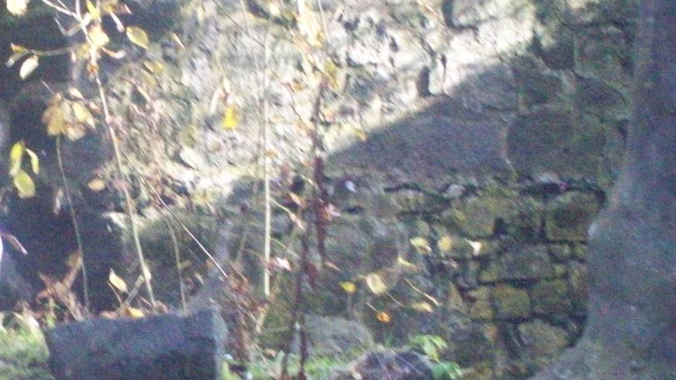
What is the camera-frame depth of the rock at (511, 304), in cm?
1150.0
